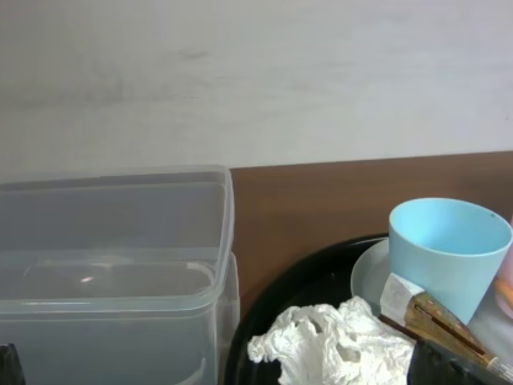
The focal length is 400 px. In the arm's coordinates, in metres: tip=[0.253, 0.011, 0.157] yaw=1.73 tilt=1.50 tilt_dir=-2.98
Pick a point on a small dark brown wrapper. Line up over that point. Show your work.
Small dark brown wrapper: pixel (445, 329)
Spot straight below the gripper: below the picture
Offset right in the picture ≈ 0.137 m
Offset up in the picture ≈ 0.119 m
Picture right, in the arm's axes = (cos(yaw), sin(yaw)) = (cos(1.73), sin(1.73)) = (-0.159, 0.987)
Picture up, in the arm's axes = (-sin(yaw), cos(yaw)) = (-0.987, -0.159)
Move = offset right * picture right + offset up * picture up = 0.137 * (-0.159, 0.987) + 0.119 * (-0.987, -0.159) = (-0.139, 0.116) m
Goal = tip + move = (0.253, 0.011) + (-0.139, 0.116) = (0.114, 0.127) m
Distance to move = sqrt((-0.139)^2 + 0.116^2) = 0.181 m
Lined up before the move (within 0.02 m)? 0.181 >= 0.02, so no
